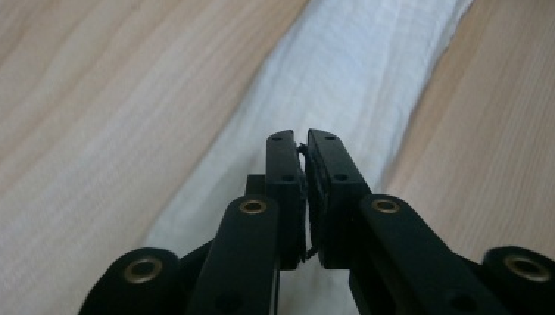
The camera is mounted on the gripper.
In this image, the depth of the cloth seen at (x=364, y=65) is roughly 16 cm.
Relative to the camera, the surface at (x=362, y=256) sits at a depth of 7 cm.
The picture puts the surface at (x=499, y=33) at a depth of 19 cm.
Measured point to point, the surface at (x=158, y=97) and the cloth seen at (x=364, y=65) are 10 cm apart.
